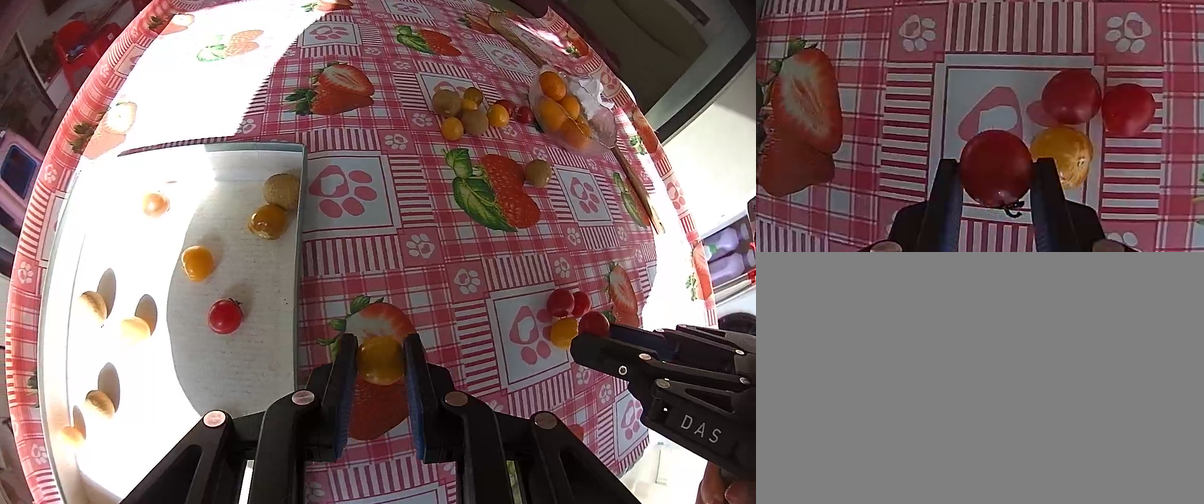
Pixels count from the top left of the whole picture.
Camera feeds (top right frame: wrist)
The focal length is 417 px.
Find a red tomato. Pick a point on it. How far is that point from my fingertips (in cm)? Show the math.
Where the fingertips would meet: at (996, 182), depth ≈ 12.9 cm
Red tomato: at (994, 166), depth ≈ 11.4 cm
Forward = object depth - fingertip depth = 11.4 - 12.9 = -1.5 cm
Right of the fingertips ≈ -0.1 cm
Down from the fingertips ≈ -0.9 cm
Distance = √(forward² + right² + down²) = √((-1.5)² + (-0.1)² + (-0.9)²) = 1.8 cm
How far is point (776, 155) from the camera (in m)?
0.21
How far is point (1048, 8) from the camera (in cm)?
18.4
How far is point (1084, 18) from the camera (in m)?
0.18
